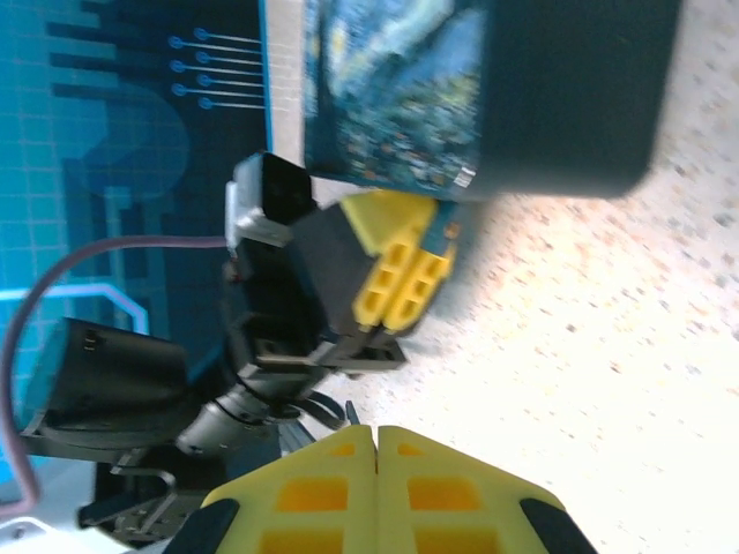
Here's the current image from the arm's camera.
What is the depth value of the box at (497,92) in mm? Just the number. 118
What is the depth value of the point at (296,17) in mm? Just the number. 536
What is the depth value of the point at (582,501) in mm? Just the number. 188
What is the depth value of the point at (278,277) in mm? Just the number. 218
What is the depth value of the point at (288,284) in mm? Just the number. 218
